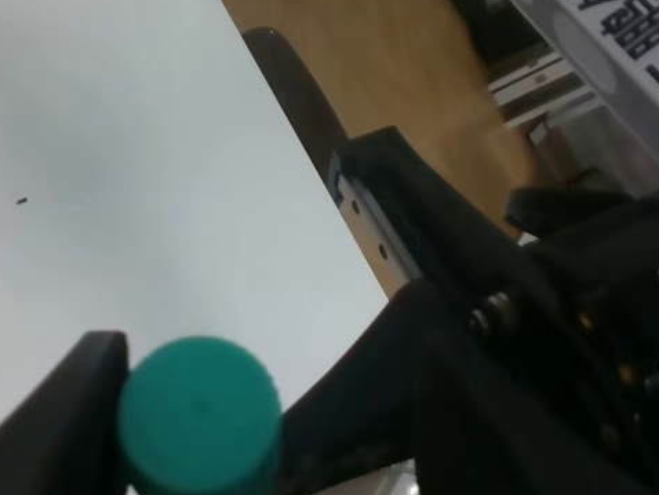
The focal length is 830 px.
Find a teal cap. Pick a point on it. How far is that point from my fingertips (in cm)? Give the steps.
Where the fingertips would meet: pixel (276, 389), depth: about 12.4 cm
Teal cap: pixel (200, 414), depth: about 10.7 cm
Forward = object depth - fingertip depth = 10.7 - 12.4 = -1.7 cm
Right of the fingertips: about -1.0 cm
Down from the fingertips: about -0.1 cm
Straight-line distance = sqrt(forward^2 + right^2 + down^2) = sqrt((-1.7)^2 + (-1.0)^2 + (-0.1)^2) = 2.0 cm
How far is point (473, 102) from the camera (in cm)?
325.1
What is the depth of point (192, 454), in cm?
10.3
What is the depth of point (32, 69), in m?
0.477
